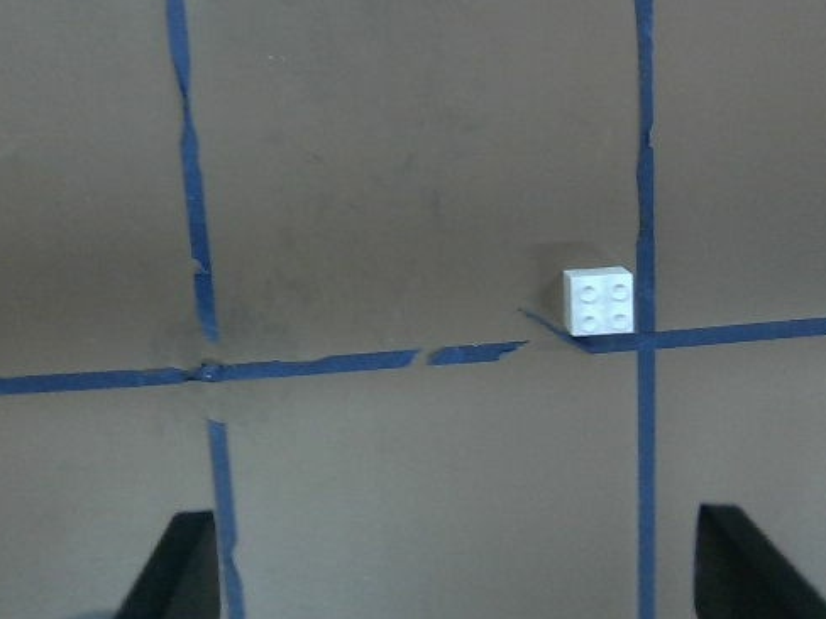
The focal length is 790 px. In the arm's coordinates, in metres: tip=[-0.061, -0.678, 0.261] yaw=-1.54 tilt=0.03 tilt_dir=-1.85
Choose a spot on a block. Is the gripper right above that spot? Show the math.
Block: at (600, 295)
Going straight down, the gripper lands at: (403, 291)
Offset right in the image ≈ 0.101 m
Offset up in the image ≈ -0.001 m
Image right, in the arm's axes = (cos(yaw), sin(yaw)) = (cos(-1.54), sin(-1.54)) = (0.031, -1.000)
Image up, in the arm's axes = (-sin(yaw), cos(yaw)) = (1.000, 0.031)
Move = offset right * image right + offset up * image up = 0.101 * (0.031, -1.000) + (-0.001) * (1.000, 0.031) = (0.002, -0.101) m
Goal = tip + move = (-0.061, -0.678) + (0.002, -0.101) = (-0.059, -0.779) m
Distance to move = sqrt(0.002^2 + (-0.101)^2) = 0.101 m
Lined up (within 0.02 m)? 0.101 >= 0.02, so no
